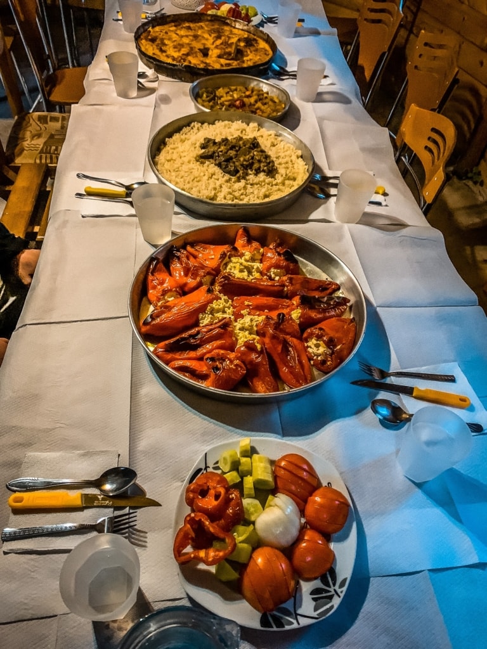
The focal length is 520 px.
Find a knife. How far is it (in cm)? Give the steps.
Position in the image: (73, 501)
Edge pixels: (8, 501), (159, 503)
Span in the image = √((159 - 8)² + (503 - 501)²) = 151 px
Physical span ≈ 19.8 cm
Depth = focal length · physical span / span in the image = 520 · 19.8 / 151 = 68.2 cm
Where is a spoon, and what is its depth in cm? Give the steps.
Position in the image: (101, 483)
Edge pixels: (7, 486), (136, 480)
Span in the image = √((136 - 7)² + (486 - 480)²) = 129 px
Physical span ≈ 17.4 cm
Depth = focal length · physical span / span in the image = 520 · 17.4 / 129 = 70.1 cm
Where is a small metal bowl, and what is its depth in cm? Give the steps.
Position in the image: (231, 208)
Edge pixels: (149, 146), (304, 188)
Span in the image = √((304 - 149)² + (188 - 146)²) = 161 px
Physical span ≈ 34.4 cm
Depth = focal length · physical span / span in the image = 520 · 34.4 / 161 = 111.1 cm
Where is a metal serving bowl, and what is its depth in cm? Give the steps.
Position in the image: (263, 235)
Edge pixels: (129, 308), (358, 286)
Span in the image = √((358 - 129)² + (308 - 286)²) = 230 px
Physical span ≈ 43.4 cm
Depth = focal length · physical span / span in the image = 520 · 43.4 / 230 = 98.1 cm
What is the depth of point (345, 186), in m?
1.121
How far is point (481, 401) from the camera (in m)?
0.867
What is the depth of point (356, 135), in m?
1.428
